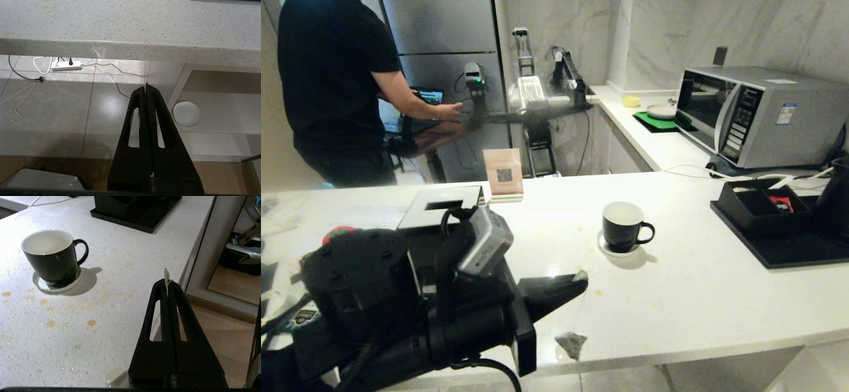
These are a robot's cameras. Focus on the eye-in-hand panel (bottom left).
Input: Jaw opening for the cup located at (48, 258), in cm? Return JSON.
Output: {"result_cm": 11.2}
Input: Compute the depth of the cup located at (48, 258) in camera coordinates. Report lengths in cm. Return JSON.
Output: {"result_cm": 32.2}
